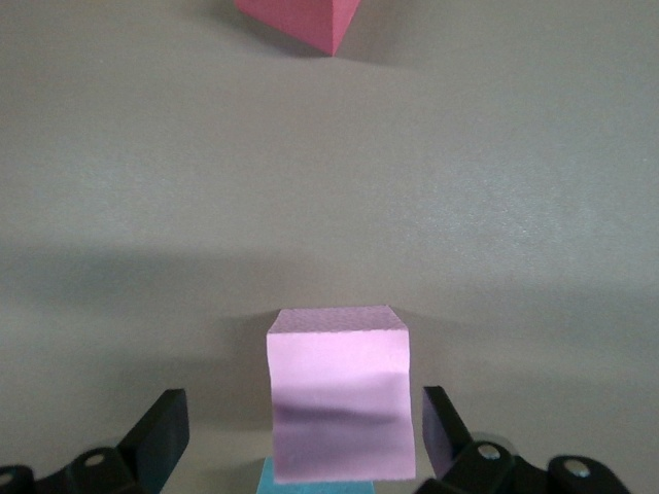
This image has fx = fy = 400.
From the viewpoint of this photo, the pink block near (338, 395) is 0.159 meters away.
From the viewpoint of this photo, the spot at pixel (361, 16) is 0.219 meters away.
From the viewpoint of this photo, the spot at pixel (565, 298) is 0.222 meters away.
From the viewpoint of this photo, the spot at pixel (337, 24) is 0.194 meters away.
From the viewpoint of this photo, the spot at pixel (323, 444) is 0.159 meters away.
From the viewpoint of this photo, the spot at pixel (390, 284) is 0.221 meters away.
